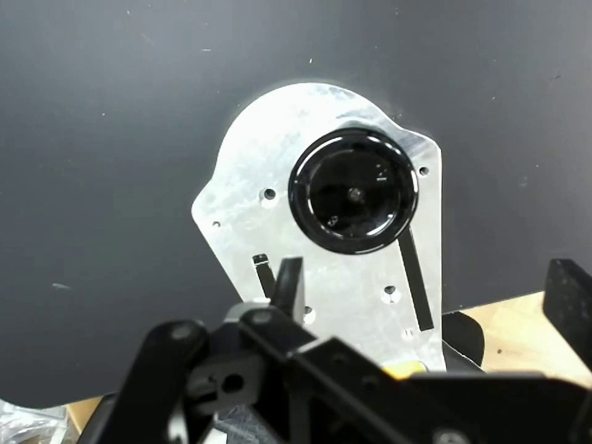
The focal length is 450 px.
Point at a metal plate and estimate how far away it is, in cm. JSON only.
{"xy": [245, 222], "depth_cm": 35.1}
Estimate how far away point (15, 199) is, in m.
0.363
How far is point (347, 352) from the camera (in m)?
0.094
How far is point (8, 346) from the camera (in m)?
0.406
